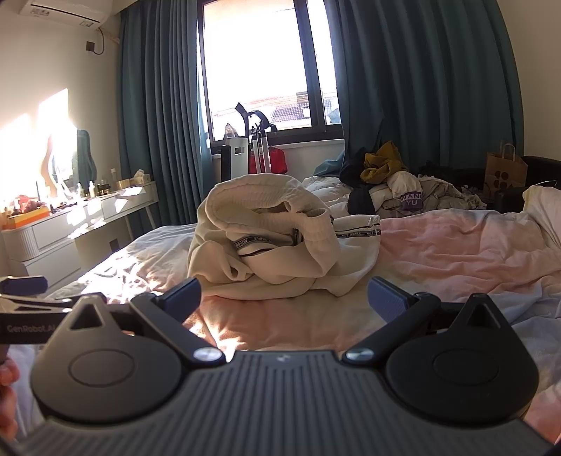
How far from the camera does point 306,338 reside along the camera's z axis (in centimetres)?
32.3

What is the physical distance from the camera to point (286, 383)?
0.155ft

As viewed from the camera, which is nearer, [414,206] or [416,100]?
[414,206]

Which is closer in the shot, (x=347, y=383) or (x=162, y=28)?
(x=347, y=383)

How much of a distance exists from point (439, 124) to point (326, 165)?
32.04 inches

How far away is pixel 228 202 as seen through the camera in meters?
0.443

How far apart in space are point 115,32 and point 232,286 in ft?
8.343

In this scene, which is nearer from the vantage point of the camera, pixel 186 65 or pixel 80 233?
pixel 80 233

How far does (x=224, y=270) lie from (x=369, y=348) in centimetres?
37.5

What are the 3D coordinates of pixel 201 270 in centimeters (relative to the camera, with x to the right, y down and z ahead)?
(-13.8, 8.7, 40.4)

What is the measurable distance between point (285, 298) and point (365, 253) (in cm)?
17.5

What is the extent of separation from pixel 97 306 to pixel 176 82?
2.022 m

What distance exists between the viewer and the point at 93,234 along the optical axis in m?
1.565

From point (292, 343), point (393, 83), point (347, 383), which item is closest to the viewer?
point (347, 383)

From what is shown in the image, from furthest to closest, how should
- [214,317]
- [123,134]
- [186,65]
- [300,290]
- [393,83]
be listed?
1. [123,134]
2. [186,65]
3. [393,83]
4. [300,290]
5. [214,317]

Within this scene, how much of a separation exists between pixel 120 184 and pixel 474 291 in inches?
78.86

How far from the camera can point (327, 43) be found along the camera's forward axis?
1.560 meters

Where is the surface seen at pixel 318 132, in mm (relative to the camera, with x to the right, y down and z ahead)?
(221, -581, 1730)

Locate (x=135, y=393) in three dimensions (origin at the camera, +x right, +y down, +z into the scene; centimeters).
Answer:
(-3.1, 3.6, 3.8)

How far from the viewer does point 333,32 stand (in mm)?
1314

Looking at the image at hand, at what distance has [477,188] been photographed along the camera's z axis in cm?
136.4

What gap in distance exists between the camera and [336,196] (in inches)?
49.34

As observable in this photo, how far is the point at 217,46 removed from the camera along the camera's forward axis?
1706 millimetres
